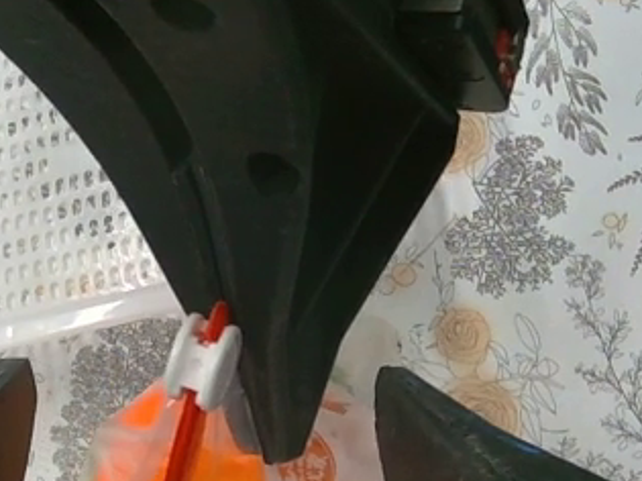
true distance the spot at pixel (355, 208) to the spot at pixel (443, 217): 279 millimetres
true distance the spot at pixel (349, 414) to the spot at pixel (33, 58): 124 millimetres
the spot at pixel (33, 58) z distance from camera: 111 millimetres
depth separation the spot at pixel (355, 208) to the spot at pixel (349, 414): 50 millimetres
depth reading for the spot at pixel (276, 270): 132 millimetres
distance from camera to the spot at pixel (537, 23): 448 millimetres
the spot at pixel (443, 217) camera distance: 426 millimetres
